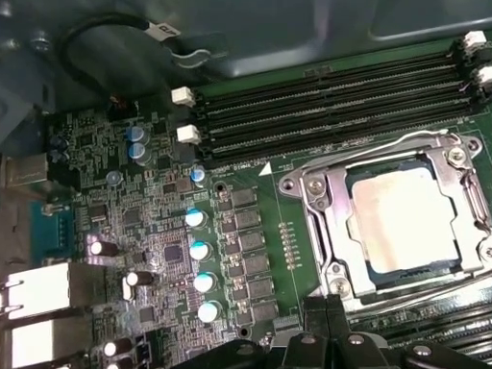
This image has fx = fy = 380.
(1) For my lab report, what is the width of the cpu? I need it in meters. Digits only.
Solution: 0.046
(2) Estimate how far from the lens the cover is. I need it in meters. Digits only.
Solution: 0.177
(3) Please estimate how far the cpu at pixel (408, 218) lies from the cover at pixel (321, 209). I need it in meters. Digits only.
Solution: 0.040
(4) what depth is the cpu at
I need it in meters. Digits only.
Solution: 0.171
